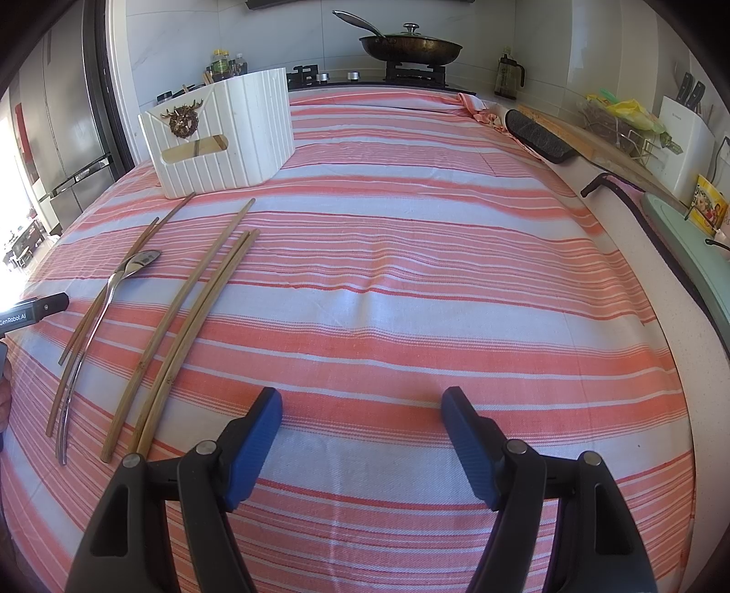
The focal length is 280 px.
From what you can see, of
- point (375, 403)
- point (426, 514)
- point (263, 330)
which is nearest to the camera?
point (426, 514)

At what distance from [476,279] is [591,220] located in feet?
0.642

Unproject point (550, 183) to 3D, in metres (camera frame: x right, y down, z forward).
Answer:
(0.236, -0.164, 0.260)

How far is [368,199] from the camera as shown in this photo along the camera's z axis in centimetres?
22.4

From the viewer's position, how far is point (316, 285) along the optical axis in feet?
0.536

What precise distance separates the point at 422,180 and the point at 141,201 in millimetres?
367

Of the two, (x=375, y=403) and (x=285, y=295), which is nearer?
(x=375, y=403)

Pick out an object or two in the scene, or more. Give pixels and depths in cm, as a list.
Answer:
- white ribbed holder box (227,137): 21.0 cm
- steel spoon (139,262): 17.8 cm
- pink-striped cloth (411,274): 16.7 cm

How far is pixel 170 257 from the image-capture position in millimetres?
189

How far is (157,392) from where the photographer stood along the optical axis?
0.384ft

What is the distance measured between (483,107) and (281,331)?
2.117 feet

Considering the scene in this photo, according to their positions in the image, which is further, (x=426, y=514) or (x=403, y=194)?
(x=403, y=194)

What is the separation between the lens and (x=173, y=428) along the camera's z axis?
107mm

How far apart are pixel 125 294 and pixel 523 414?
277mm

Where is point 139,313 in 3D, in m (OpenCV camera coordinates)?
(-0.155, -0.002, 0.152)

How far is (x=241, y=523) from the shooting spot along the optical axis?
0.082 metres

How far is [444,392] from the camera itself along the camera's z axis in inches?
4.35

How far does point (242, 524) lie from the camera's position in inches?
3.24
